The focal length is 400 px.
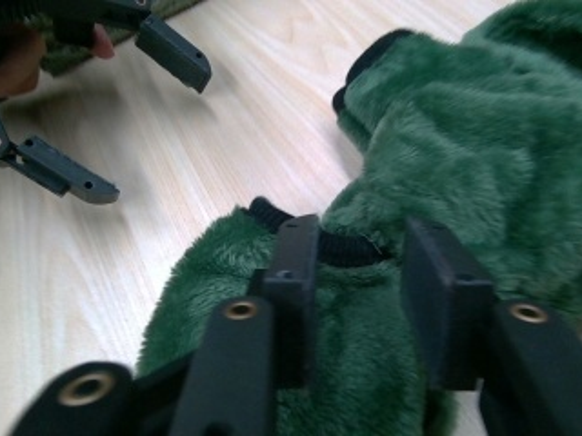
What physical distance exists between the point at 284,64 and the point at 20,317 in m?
0.188

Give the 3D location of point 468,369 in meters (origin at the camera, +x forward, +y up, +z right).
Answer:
(0.071, -0.028, 0.033)

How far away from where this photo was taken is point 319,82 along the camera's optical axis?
221 millimetres

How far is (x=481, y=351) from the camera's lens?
0.069m

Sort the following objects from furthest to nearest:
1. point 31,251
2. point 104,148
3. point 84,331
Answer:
point 104,148
point 31,251
point 84,331

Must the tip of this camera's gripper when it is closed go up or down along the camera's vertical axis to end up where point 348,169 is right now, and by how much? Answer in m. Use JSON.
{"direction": "up", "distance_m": 0.029}

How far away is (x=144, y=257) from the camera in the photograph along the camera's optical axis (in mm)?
189

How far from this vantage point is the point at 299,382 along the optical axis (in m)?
0.074

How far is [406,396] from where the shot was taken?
0.303 ft

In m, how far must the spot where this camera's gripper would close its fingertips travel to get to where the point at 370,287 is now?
0.019

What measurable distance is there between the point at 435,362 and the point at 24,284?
19.9 centimetres

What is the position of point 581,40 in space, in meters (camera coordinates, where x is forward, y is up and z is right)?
(0.158, 0.076, 0.123)

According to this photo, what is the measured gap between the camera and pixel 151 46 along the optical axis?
21.7cm

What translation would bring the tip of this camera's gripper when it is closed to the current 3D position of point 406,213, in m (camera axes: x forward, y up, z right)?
(0.007, 0.008, 0.018)

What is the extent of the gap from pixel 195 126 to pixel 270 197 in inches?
2.90

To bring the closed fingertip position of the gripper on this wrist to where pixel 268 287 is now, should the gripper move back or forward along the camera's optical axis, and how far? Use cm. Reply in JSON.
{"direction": "back", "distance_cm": 4.0}

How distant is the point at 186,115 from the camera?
0.771ft

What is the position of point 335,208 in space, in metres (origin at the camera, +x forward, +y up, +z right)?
(0.151, 0.004, 0.017)

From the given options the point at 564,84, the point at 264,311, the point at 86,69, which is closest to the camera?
the point at 264,311

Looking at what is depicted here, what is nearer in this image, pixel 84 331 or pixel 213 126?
pixel 84 331

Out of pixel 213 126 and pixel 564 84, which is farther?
pixel 213 126

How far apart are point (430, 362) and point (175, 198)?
157mm

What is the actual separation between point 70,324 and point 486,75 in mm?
202

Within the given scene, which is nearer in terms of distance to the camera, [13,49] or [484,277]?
[484,277]

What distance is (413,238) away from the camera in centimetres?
9.0

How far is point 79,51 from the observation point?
0.286 meters

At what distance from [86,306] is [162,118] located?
0.114 metres
